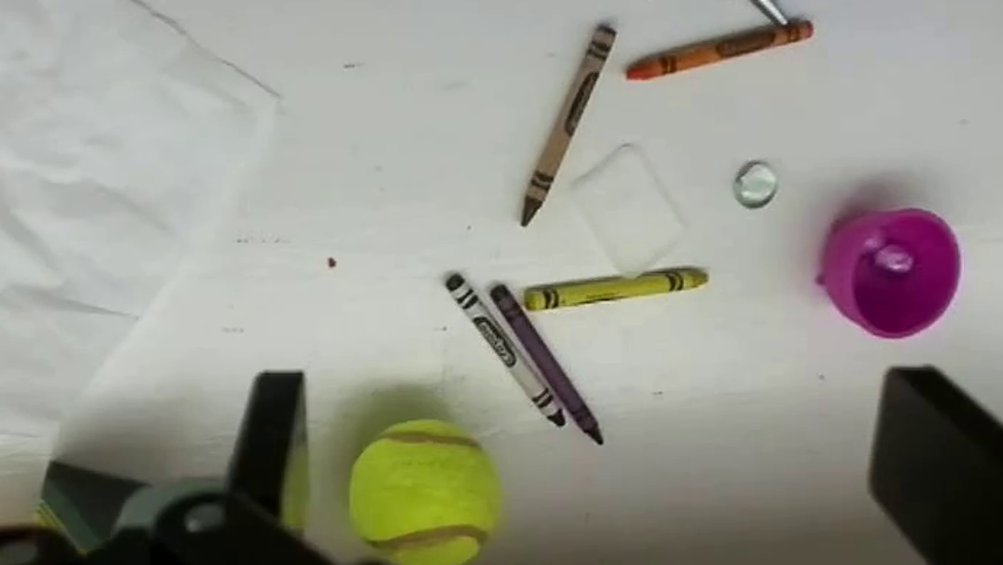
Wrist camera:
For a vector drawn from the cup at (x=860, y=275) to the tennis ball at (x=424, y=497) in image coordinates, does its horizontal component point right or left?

left

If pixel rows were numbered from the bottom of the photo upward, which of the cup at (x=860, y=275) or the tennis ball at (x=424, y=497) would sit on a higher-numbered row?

the cup

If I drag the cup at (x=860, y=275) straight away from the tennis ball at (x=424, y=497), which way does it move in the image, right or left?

right

